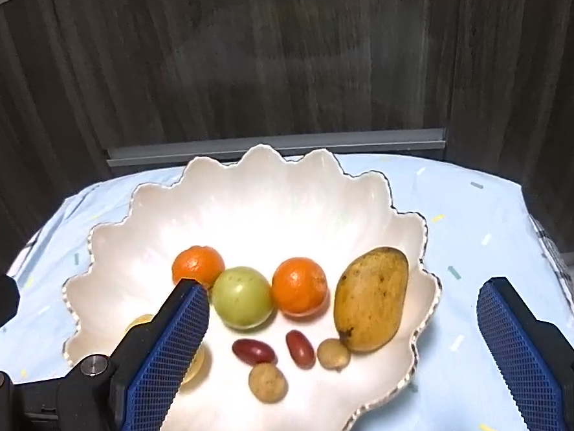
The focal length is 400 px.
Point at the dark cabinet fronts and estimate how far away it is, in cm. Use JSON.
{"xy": [337, 38], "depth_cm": 51.4}
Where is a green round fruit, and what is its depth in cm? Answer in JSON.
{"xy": [243, 297], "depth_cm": 27.3}
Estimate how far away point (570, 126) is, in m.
0.597
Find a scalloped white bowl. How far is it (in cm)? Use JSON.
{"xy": [272, 207], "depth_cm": 37.2}
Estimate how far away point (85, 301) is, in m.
0.254
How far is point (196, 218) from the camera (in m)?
0.359
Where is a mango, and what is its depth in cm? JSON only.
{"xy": [371, 301], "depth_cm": 25.4}
